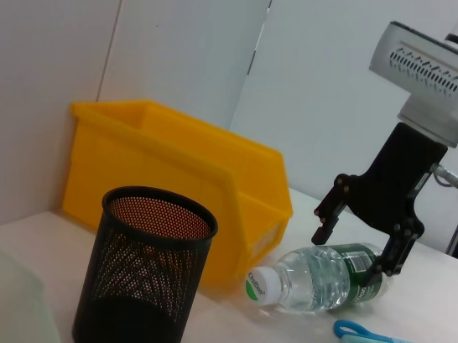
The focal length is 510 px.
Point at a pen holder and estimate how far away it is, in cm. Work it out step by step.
Position in the image: (145, 277)
Edge pixels: (89, 259), (198, 284)
Size in the image = √((198 − 89)² + (284 − 259)²) = 112 px
True size ≈ 7.7 cm
Depth = focal length × true size / size in the image = 510 × 7.7 / 112 = 35.1 cm
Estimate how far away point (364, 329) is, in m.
0.480
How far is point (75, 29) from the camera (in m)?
0.477
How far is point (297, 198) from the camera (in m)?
0.827
